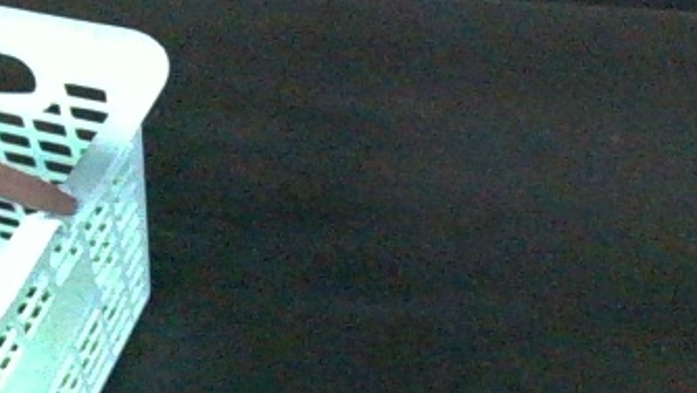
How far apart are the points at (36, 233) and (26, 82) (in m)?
0.181
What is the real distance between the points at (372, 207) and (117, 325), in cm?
23.9
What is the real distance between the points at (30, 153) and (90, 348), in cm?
13.6
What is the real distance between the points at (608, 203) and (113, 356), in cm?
36.7
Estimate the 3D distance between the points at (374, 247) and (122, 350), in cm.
18.3
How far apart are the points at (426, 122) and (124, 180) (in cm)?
36.3
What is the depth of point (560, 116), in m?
0.676
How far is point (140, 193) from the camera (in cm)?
47.7
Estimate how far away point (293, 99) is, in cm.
75.4
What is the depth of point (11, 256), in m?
0.344
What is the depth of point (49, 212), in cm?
33.8
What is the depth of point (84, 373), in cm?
48.4
